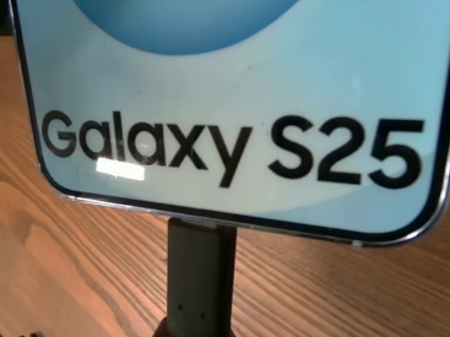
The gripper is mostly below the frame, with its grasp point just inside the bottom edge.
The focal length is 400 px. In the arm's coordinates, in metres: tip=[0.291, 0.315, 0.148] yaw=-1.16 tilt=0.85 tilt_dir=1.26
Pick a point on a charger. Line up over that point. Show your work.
Charger: pixel (200, 271)
Going straight down, the gripper lands at: (387, 274)
Error right in the image ≈ 0.015 m (as if seen from straight overhead; perspective puts the point's pixel left of the landing spot)
Error up in the image ≈ 0.017 m
Image right, in the arm's axes = (cos(yaw), sin(yaw)) = (cos(-1.16), sin(-1.16)) = (0.399, -0.917)
Image up, in the arm's axes = (-sin(yaw), cos(yaw)) = (0.917, 0.399)
Move = error right · image right + error up · image up = 0.015 · (0.399, -0.917) + 0.017 · (0.917, 0.399) = (0.022, -0.007) m
Goal = tip + move = (0.291, 0.315) + (0.022, -0.007) = (0.313, 0.308) m
Distance to move = √(0.022² + (-0.007)²) = 0.023 m
Lined up before the move (within 0.02 m)? 0.023 ≥ 0.02, so no
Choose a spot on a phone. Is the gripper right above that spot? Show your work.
Phone: pixel (237, 93)
Going straight down, the gripper lands at: (387, 274)
Error right in the image ≈ 0.033 m (as if seen from straight overhead; perspective puts the point's pixel left of the landing spot)
Error up in the image ≈ 0.045 m
Image right, in the arm's axes = (cos(yaw), sin(yaw)) = (cos(-1.16), sin(-1.16)) = (0.399, -0.917)
Image up, in the arm's axes = (-sin(yaw), cos(yaw)) = (0.917, 0.399)
Move = error right · image right + error up · image up = 0.033 · (0.399, -0.917) + 0.045 · (0.917, 0.399) = (0.054, -0.012) m
Goal = tip + move = (0.291, 0.315) + (0.054, -0.012) = (0.345, 0.303) m
Distance to move = √(0.054² + (-0.012)²) = 0.055 m
Lined up (within 0.02 m)? 0.055 ≥ 0.02, so no
